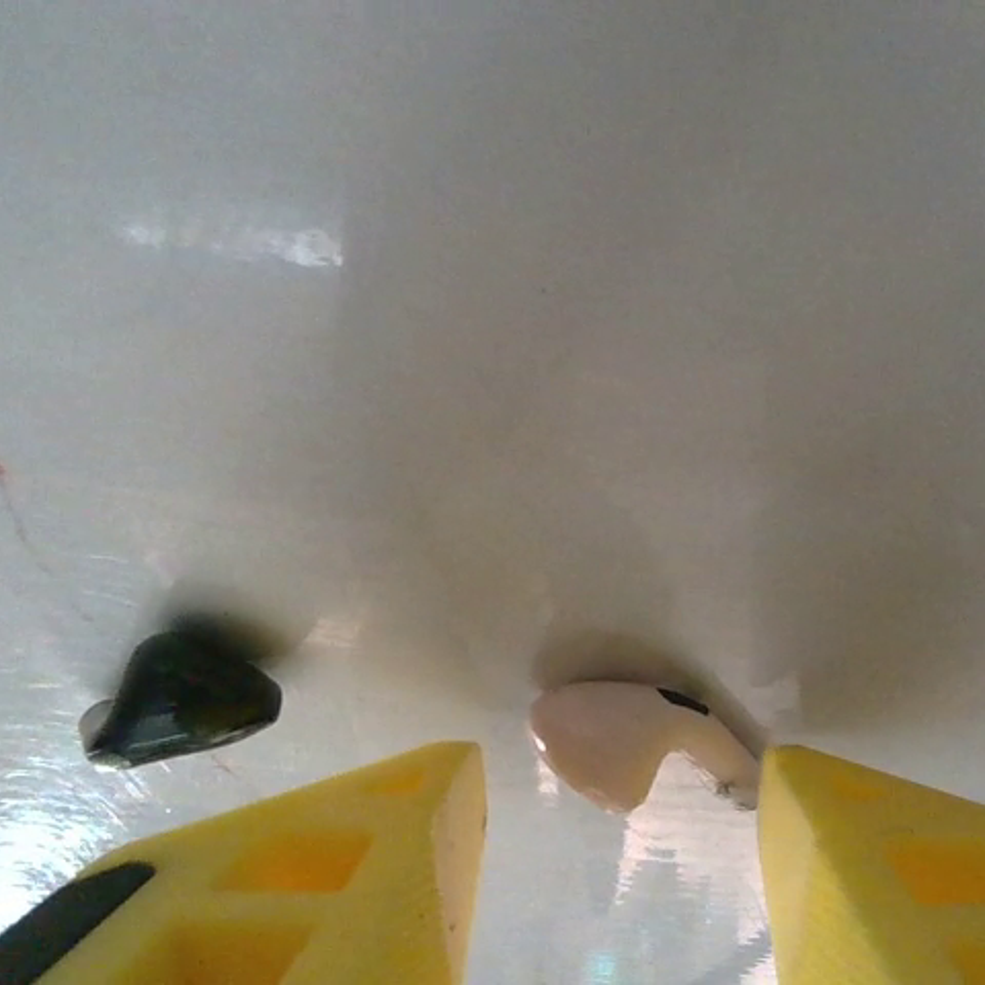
Compute the distance between the fingertips and the pink earbud near 616,743. (Unit: mm) Roughly is fine. Spell it out. Nine millimetres.
